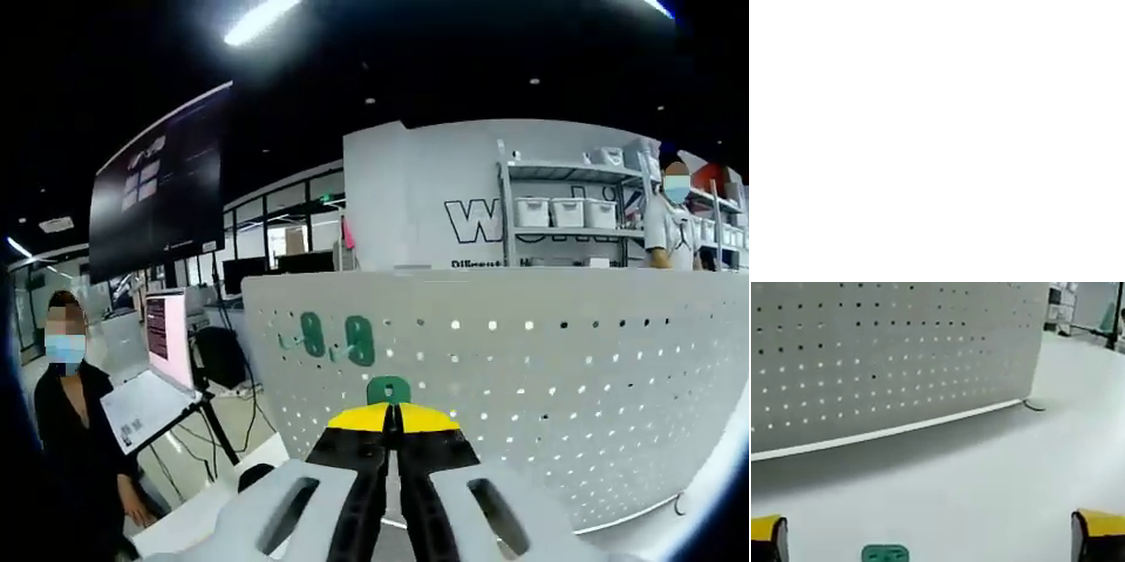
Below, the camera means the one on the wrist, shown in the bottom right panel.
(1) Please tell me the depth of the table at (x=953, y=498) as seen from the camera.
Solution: That's 33.6 centimeters.
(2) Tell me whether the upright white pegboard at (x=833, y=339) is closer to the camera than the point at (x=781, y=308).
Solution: nope
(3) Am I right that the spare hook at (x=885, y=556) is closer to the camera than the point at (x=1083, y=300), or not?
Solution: yep
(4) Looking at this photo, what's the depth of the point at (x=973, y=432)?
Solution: Looks like 48.3 centimeters.
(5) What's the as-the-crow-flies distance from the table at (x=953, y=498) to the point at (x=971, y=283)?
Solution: I'd say 32.6 centimeters.
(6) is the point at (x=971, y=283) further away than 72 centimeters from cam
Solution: nope
